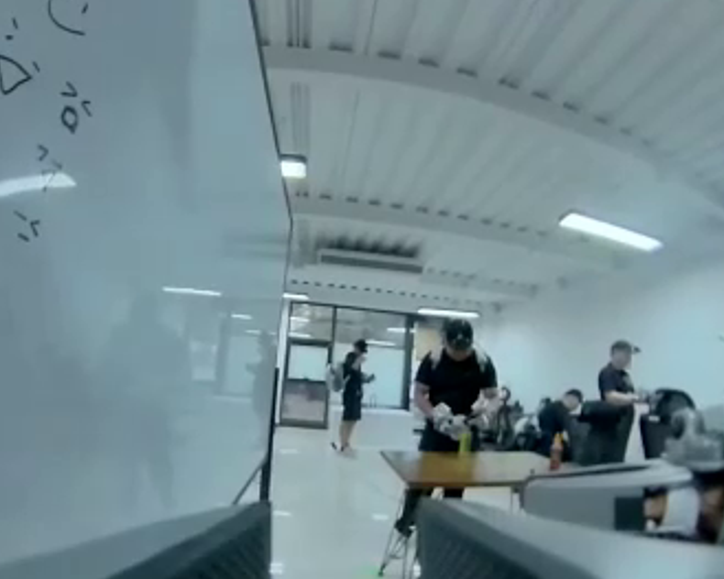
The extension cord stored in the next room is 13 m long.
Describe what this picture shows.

A bright white room with several people in dark clothes, one of them standing at a table and busy with his hands, beside a large whiteboard.

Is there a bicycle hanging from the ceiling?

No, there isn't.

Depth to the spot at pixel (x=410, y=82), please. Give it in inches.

approx. 67.2 in

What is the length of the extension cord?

13 m

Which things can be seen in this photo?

A whiteboard, a wooden-topped table, two bottles, several people, ceiling lights and a glass door are in view.

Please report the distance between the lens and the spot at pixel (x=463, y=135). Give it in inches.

approx. 88.5 in

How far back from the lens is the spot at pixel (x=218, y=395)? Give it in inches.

approx. 18.8 in

